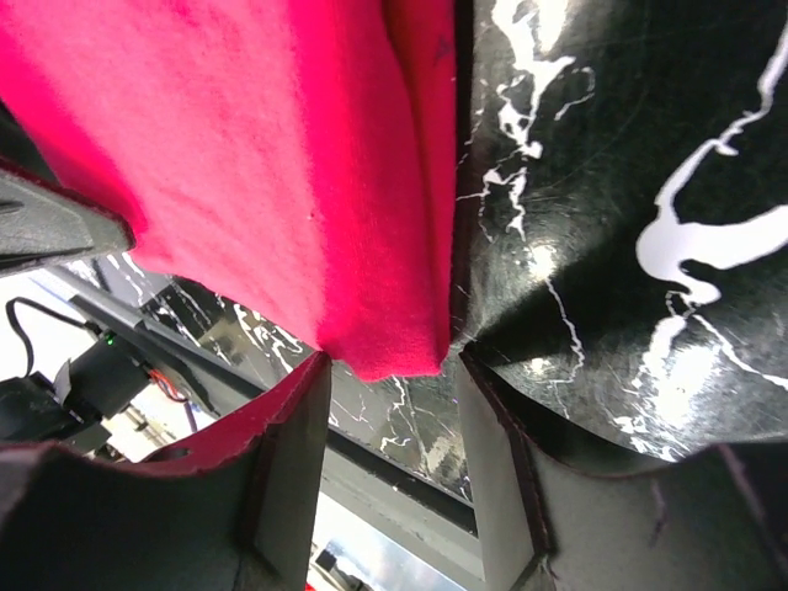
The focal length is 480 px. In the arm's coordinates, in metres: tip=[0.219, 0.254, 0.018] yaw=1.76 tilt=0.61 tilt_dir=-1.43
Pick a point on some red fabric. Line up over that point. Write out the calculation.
Red fabric: pixel (269, 140)
Going straight down, the gripper lands at: (393, 363)
Offset right in the picture ≈ -0.026 m
Offset up in the picture ≈ 0.069 m
Picture right, in the arm's axes = (cos(yaw), sin(yaw)) = (cos(1.76), sin(1.76)) = (-0.188, 0.982)
Picture up, in the arm's axes = (-sin(yaw), cos(yaw)) = (-0.982, -0.188)
Move = offset right × picture right + offset up × picture up = -0.026 × (-0.188, 0.982) + 0.069 × (-0.982, -0.188) = (-0.063, -0.039) m
Goal = tip + move = (0.219, 0.254) + (-0.063, -0.039) = (0.156, 0.215) m
Length of the move = √((-0.063)² + (-0.039)²) = 0.074 m
Already lined up (within 0.02 m)? 0.074 ≥ 0.02, so no
